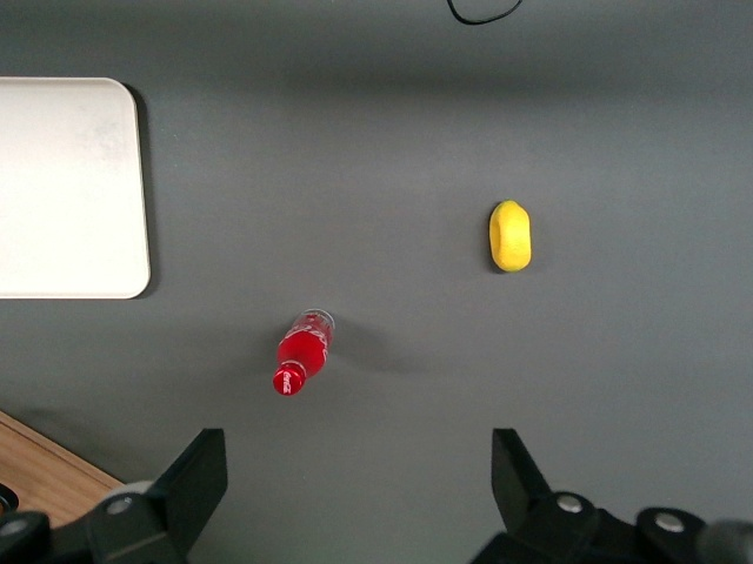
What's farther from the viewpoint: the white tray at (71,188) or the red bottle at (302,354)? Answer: white tray
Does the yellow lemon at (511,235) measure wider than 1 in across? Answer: yes
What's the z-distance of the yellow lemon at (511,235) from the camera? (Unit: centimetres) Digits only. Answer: 53.1
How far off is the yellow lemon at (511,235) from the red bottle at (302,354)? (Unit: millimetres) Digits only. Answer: 274
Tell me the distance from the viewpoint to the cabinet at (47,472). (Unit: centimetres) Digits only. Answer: 57.8
